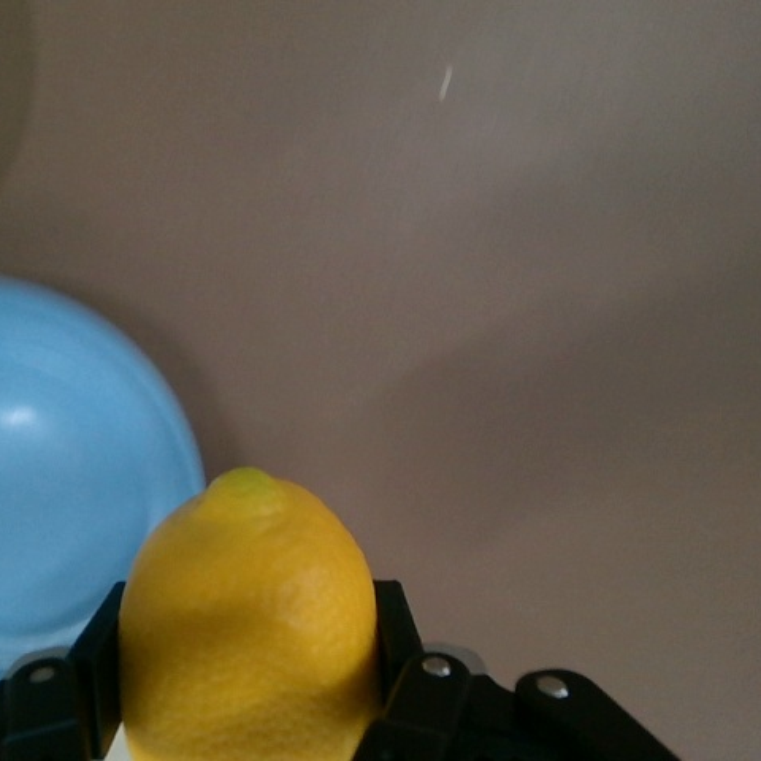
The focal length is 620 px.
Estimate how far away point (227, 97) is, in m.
0.264
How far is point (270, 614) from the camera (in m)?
0.116
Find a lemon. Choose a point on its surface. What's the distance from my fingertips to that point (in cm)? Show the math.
Where the fingertips would meet: at (256, 606), depth ≈ 16.4 cm
Lemon: at (249, 630), depth ≈ 11.4 cm
Ahead = object depth - fingertip depth = 11.4 - 16.4 = -5.0 cm
Right of the fingertips ≈ 0.2 cm
Down from the fingertips ≈ -1.4 cm
Distance = √(ahead² + right² + down²) = √((-5.0)² + 0.2² + (-1.4)²) = 5.2 cm
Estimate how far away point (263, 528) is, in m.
0.128
